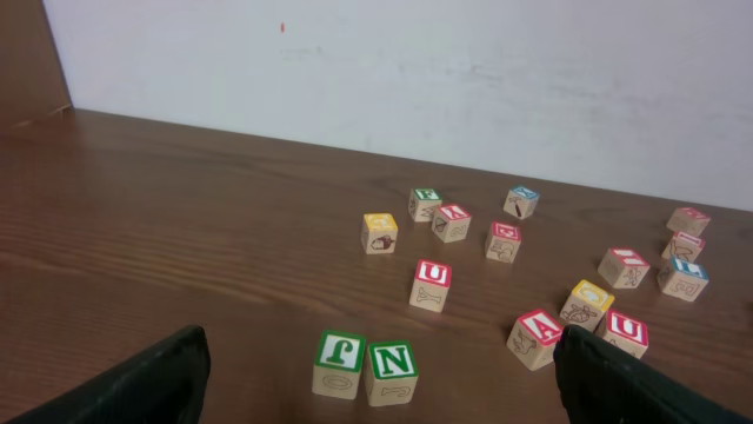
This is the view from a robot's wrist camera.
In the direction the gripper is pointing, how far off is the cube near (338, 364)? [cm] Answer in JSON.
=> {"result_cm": 10.6}
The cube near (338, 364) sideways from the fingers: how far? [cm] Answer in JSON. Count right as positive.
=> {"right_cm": -2.5}
